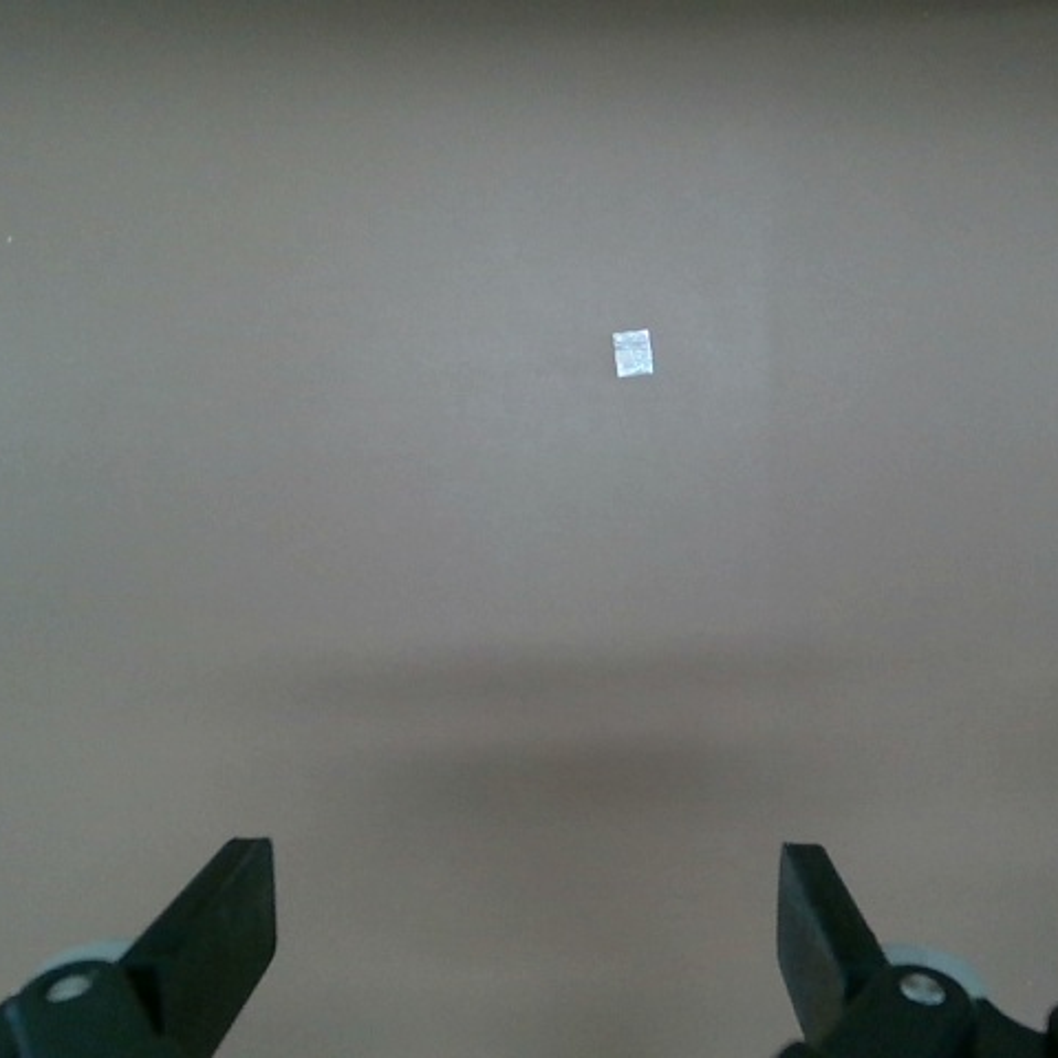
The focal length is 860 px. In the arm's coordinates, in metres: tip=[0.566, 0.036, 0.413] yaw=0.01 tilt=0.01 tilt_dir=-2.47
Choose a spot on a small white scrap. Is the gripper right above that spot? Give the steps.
Small white scrap: pixel (631, 342)
Where the gripper would land: (574, 571)
Error right in the picture: about 0.041 m
Error up in the picture: about 0.152 m
Picture right, in the arm's axes = (cos(yaw), sin(yaw)) = (cos(0.01), sin(0.01)) = (1.000, 0.010)
Picture up, in the arm's axes = (-sin(yaw), cos(yaw)) = (-0.010, 1.000)
Move = error right * picture right + error up * picture up = 0.041 * (1.000, 0.010) + 0.152 * (-0.010, 1.000) = (0.039, 0.152) m
Target = tip + move = (0.566, 0.036) + (0.039, 0.152) = (0.605, 0.188) m
Length of the move = sqrt(0.039^2 + 0.152^2) = 0.157 m
Lined up (within 0.02 m)? 0.157 >= 0.02, so no
